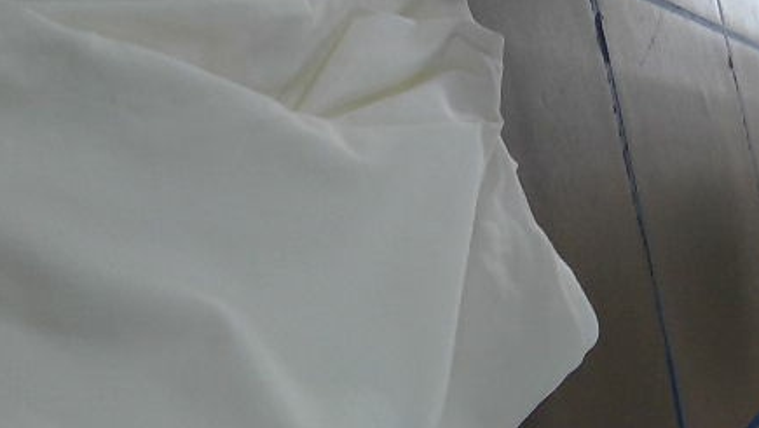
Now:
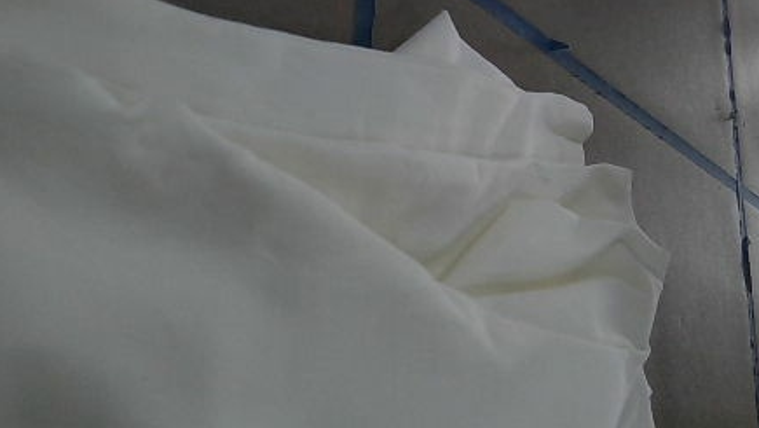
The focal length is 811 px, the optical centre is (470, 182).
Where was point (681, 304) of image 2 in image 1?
[540, 86]
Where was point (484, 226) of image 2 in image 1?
[327, 50]
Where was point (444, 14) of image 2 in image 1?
out of view
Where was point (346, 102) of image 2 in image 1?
out of view
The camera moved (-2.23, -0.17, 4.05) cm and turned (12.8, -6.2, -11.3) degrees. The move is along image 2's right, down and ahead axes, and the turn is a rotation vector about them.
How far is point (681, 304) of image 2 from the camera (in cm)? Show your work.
Same point in image 1: (540, 86)
Lens distortion: small
Corrected for the turn = (540, 86) rotated by (-12.8, 6.2, 11.3) degrees = (629, 292)
Parallax in x = 629 - 681 = -52 px
Pixels from centre = 629 - 470 = 159 px
Depth = (focal length × move right - pixels from centre × move ahead) / parallax = (811 × (-2.23) - 159 × 4.05) / (-52) = (-1808.53 - 643.95) / (-52) = -2452.48 / (-52) = 47.2 cm
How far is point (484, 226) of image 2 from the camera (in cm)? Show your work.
Same point in image 1: (327, 50)
Lens distortion: small
Corrected for the turn = (327, 50) rotated by (-12.8, 6.2, 11.3) degrees = (427, 216)
Parallax in x = 427 - 484 = -57 px
Pixels from centre = 427 - 470 = -43 px
Depth = (focal length × move right - pixels from centre × move ahead) / parallax = (811 × (-2.23) - (-43) × 4.05) / (-57) = (-1808.53 - (-174.15)) / (-57) = -1634.38 / (-57) = 28.7 cm
